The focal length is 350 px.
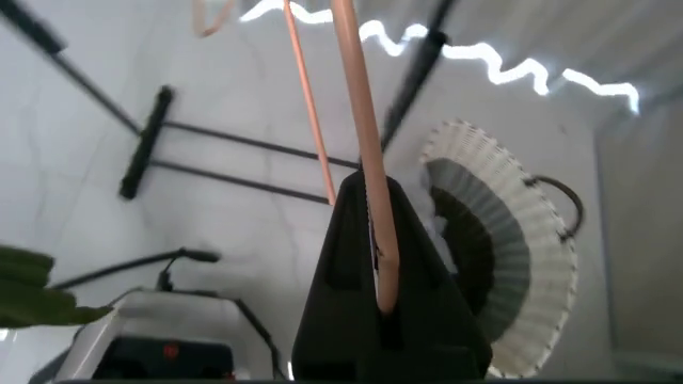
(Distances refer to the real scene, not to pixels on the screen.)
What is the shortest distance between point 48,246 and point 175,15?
35.71 inches

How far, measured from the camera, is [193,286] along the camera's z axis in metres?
1.040

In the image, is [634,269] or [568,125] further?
[568,125]

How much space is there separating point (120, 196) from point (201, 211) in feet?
0.870

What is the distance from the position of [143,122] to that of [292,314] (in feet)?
2.680

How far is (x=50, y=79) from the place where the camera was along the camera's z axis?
1.174 metres

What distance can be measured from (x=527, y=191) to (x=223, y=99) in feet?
3.275

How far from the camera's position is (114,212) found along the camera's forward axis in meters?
1.085

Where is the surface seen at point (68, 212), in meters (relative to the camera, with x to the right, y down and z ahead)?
(-0.856, 0.072, 1.074)

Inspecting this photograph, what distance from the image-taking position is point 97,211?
1.081 m

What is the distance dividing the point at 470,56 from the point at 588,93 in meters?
0.509

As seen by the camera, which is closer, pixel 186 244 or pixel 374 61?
pixel 186 244

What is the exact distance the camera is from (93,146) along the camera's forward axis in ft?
3.713

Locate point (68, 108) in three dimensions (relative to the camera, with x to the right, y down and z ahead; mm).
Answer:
(-921, -280, 1157)

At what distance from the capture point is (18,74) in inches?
46.01

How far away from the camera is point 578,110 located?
1345 mm

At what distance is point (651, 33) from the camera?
42.57 inches

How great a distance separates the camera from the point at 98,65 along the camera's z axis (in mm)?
1201

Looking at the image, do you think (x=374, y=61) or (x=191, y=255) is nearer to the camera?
(x=191, y=255)

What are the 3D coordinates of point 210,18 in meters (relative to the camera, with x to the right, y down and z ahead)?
(-0.481, -0.647, 1.283)

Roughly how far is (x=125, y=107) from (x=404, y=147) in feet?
3.228
